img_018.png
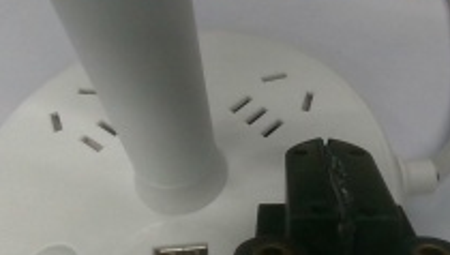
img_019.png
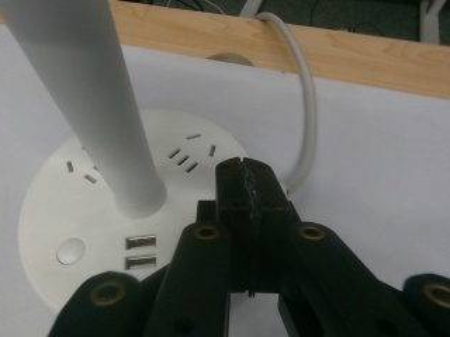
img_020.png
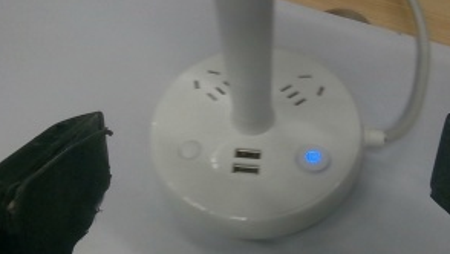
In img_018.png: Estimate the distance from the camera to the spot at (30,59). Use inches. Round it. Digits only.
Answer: 8
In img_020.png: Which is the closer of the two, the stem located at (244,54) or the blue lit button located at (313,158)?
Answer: stem
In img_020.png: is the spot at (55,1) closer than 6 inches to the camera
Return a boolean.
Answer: False
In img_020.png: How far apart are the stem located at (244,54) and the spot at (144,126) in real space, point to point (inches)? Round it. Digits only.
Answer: 4
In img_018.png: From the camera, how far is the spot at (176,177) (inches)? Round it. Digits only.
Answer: 4
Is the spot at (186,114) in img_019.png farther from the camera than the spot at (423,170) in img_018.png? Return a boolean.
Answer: True
